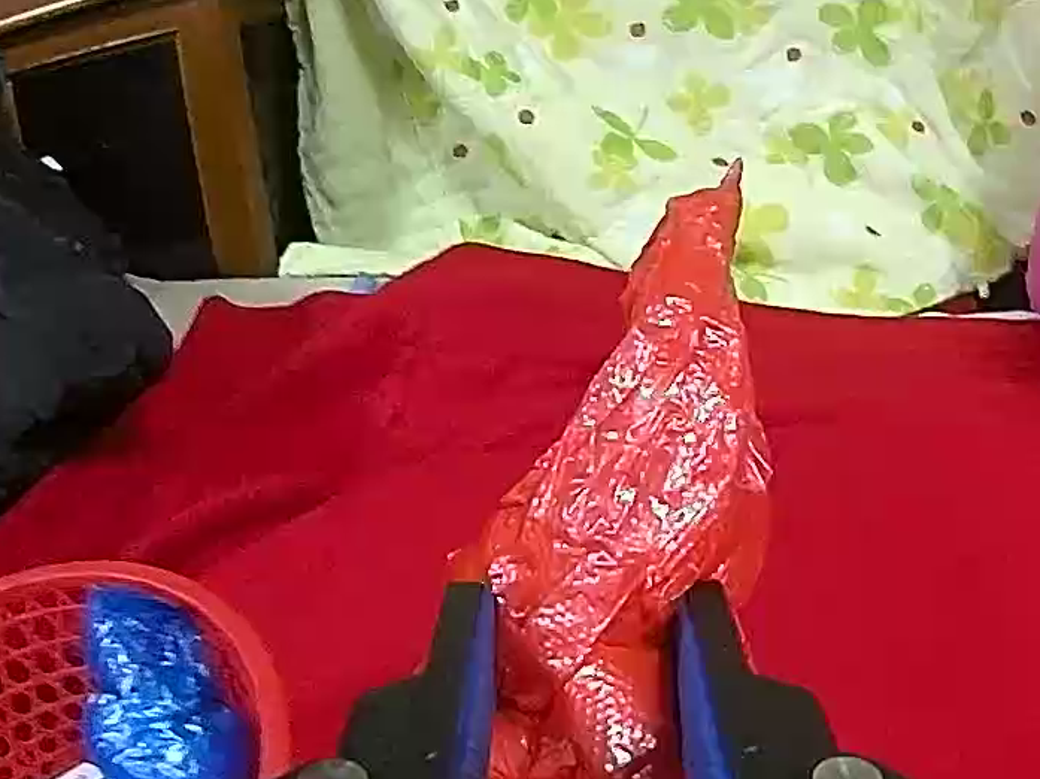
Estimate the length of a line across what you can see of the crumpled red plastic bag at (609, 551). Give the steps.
True size ~ 3.6 cm
Opposite edges: (483, 528), (757, 579)
Size in pixels = sqrt((757 - 483)**2 + (579 - 528)**2) = 279 px
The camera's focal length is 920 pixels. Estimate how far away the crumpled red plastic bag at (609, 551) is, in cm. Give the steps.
Distance from the camera = focal length * true size / size in pixels = 920 * 3.6 / 279 = 11.9 cm
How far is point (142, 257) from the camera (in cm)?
110.0
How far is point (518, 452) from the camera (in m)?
0.718
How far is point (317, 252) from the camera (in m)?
1.062
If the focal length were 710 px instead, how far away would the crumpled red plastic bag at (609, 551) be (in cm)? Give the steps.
Distance from the camera = focal length * true size / size in pixels = 710 * 3.6 / 279 = 9.2 cm
